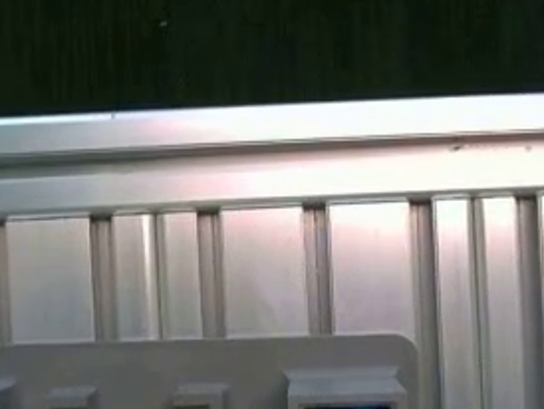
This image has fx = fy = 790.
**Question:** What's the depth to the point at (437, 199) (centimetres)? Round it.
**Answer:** ~29 centimetres

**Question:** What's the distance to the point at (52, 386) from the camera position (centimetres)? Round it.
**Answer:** ~28 centimetres

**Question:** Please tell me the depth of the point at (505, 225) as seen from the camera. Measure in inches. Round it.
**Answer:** ~11 inches

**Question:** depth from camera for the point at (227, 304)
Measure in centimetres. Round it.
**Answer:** ~29 centimetres

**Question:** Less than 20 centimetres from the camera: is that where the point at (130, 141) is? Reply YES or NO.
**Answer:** NO

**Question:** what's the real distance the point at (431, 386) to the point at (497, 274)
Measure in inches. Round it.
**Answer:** ~2 inches

